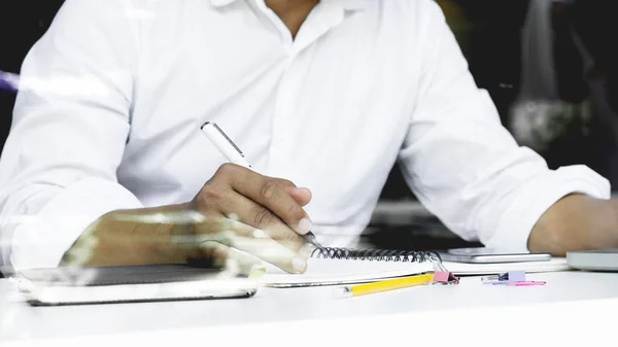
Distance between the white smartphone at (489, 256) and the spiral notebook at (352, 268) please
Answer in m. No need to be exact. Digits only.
0.2
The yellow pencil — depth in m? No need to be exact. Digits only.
1.0
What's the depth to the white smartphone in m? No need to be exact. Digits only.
1.3
